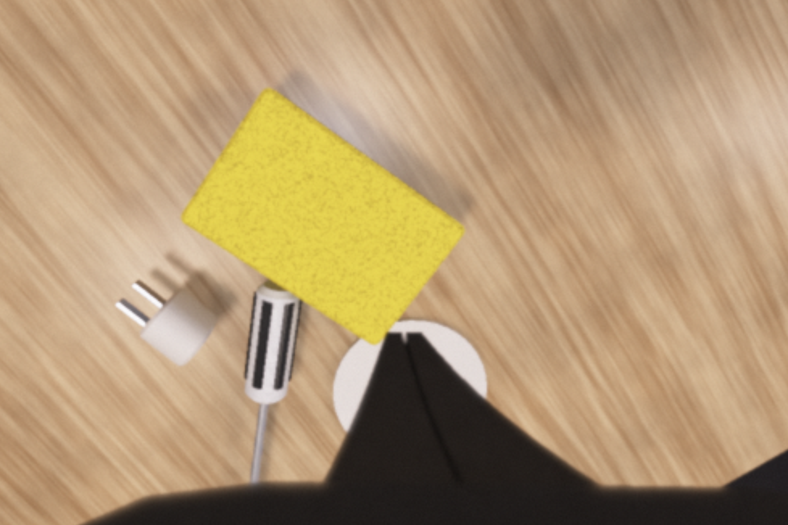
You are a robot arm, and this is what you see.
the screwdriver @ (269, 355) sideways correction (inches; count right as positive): -2
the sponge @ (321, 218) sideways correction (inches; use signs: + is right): -1
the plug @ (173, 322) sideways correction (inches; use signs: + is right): -4
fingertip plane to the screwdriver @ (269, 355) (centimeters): 12
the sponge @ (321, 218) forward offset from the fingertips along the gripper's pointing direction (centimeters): 12
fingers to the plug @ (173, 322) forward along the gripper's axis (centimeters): 11
